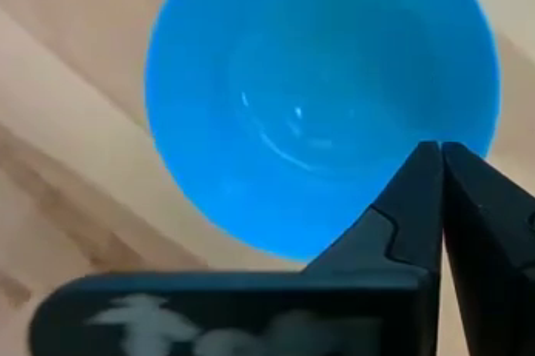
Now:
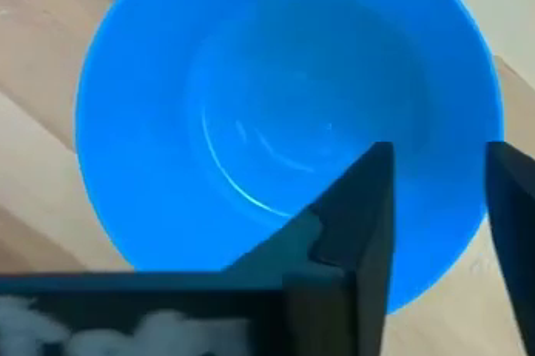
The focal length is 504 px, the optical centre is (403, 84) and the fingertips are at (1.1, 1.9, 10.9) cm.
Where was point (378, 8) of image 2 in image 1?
out of view
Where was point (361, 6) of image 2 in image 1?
out of view
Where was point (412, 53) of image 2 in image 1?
[422, 26]
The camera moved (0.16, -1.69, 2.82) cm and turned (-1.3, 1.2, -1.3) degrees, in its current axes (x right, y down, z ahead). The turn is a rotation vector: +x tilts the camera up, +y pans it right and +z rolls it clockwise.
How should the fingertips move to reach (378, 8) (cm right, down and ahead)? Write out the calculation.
In image 1: out of view, so can't triangulate
Depth by eye ≈ 16.3 cm
Right of the camera = (x - centre x) * depth / focal length = (378 - 403) * 16.3 / 504 = -0.8 cm
Down from the camera = (y - centre y) * depth / focal length = (8 - 84) * 16.3 / 504 = -2.5 cm
Offset = (right, down, depth) - fingertips = (-0.8, -2.5, 16.3) - (1.1, 1.9, 10.9) = (-1.9, -4.4, 5.4) cm
If I closed now, would that point be between the fingertips? no
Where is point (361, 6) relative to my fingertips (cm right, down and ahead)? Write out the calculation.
In image 1: out of view, so can't triangulate
Depth by eye ≈ 16.6 cm
Right of the camera = (x - centre x) * depth / focal length = (361 - 403) * 16.6 / 504 = -1.4 cm
Down from the camera = (y - centre y) * depth / focal length = (6 - 84) * 16.6 / 504 = -2.6 cm
Offset = (right, down, depth) - fingertips = (-1.4, -2.6, 16.6) - (1.1, 1.9, 10.9) = (-2.5, -4.5, 5.7) cm
If I closed now, would that point be between the fingertips? no
